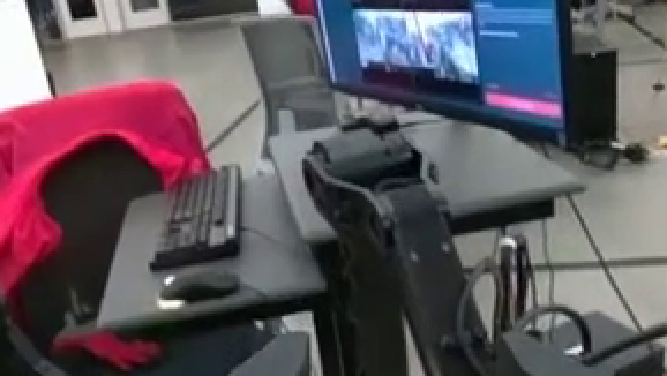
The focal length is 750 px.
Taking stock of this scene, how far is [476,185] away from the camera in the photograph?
3.965 feet

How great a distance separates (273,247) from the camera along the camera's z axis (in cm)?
126.8

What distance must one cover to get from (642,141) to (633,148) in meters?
0.189

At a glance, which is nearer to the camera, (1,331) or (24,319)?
(1,331)

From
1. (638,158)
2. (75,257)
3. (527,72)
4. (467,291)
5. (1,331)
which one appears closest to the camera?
(467,291)

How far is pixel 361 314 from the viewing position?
0.615 meters

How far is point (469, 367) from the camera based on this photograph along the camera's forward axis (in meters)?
0.466

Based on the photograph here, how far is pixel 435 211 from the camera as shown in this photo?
1.630 ft

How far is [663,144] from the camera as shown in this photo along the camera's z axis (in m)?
3.966

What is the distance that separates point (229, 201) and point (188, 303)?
33.9cm

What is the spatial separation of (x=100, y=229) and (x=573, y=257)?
200.5 cm

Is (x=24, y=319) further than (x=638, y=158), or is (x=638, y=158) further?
(x=638, y=158)

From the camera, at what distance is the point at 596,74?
393.7cm

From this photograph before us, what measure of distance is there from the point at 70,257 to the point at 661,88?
423.9 centimetres

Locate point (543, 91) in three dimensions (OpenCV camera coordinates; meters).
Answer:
(0.271, -0.124, 0.976)

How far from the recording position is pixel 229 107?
4935 mm

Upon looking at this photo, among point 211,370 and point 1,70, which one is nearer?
point 211,370

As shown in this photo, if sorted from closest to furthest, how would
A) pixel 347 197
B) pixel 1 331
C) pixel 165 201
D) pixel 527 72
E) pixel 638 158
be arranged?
pixel 347 197 < pixel 1 331 < pixel 527 72 < pixel 165 201 < pixel 638 158

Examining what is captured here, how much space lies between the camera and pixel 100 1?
5.653 meters

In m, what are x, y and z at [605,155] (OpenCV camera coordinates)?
(1.435, -0.165, 3.963)

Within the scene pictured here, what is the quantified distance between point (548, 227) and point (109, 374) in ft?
7.224

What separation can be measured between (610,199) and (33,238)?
271.9 cm

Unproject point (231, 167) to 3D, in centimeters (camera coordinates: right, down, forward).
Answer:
(-21.9, -4.3, 162.5)
